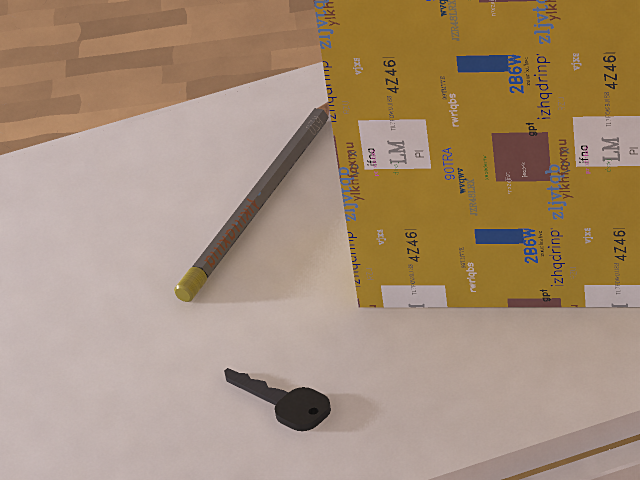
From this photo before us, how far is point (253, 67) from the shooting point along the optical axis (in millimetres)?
1910

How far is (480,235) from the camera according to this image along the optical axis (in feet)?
3.029

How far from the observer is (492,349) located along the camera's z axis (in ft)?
3.039

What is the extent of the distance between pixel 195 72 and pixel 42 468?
103.6 cm

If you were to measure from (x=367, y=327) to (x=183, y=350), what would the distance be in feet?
0.249

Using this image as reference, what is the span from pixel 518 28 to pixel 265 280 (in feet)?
0.593

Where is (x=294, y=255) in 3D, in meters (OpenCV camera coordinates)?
(-0.011, 0.007, 0.990)

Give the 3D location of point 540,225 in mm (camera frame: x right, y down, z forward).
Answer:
(87, -6, 916)

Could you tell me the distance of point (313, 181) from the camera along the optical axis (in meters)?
1.030

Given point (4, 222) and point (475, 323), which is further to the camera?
point (4, 222)

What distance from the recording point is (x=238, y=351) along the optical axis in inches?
37.20

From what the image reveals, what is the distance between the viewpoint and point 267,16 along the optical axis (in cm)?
196.9

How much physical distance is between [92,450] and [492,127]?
0.201 m

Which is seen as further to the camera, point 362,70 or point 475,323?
point 475,323

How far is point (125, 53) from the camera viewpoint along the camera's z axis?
195.1cm

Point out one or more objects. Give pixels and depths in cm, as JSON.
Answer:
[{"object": "pencil", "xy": [251, 205], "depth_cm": 100.9}]

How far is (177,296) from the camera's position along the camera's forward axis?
97.3cm

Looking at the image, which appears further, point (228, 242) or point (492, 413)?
point (228, 242)
